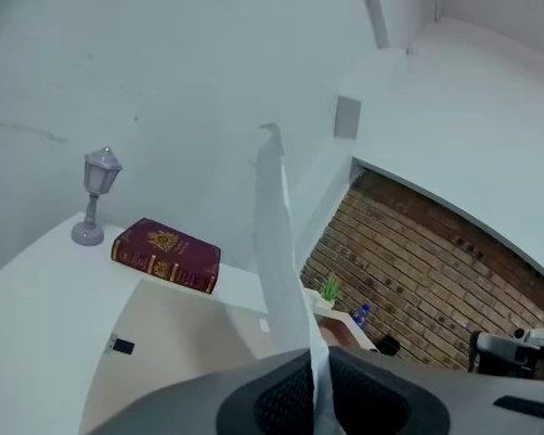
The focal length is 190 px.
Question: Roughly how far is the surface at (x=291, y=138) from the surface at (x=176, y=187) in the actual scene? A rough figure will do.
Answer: around 20 inches

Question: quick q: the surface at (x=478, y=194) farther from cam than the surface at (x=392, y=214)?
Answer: no

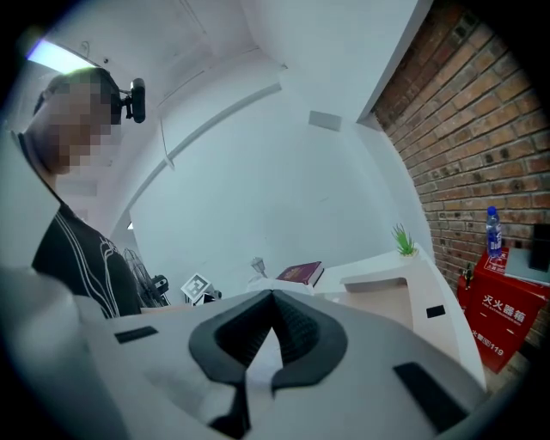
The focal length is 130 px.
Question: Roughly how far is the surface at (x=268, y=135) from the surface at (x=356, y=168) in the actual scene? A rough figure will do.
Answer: around 26 inches

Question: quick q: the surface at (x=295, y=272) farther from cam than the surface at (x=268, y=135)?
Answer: no

